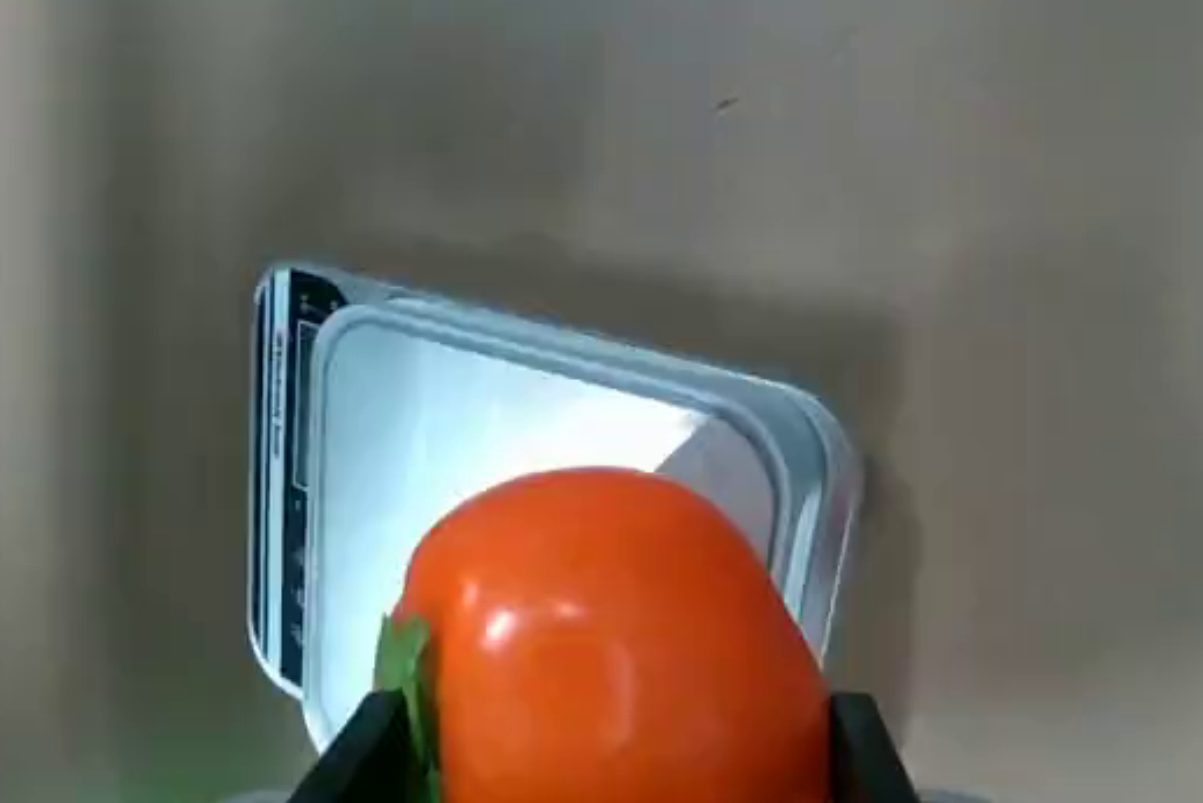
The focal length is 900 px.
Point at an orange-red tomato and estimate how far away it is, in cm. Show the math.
Position in the image: (634, 699)
Edges: (438, 721), (824, 706)
Size in the image = sqrt((824 - 438)^2 + (721 - 706)^2) = 386 px
Actual size ≈ 5.7 cm
Distance from the camera = focal length * actual size / size in the image = 900 * 5.7 / 386 = 13.3 cm
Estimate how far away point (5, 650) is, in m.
0.459
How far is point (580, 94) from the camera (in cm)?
22.8
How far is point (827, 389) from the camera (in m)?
0.206
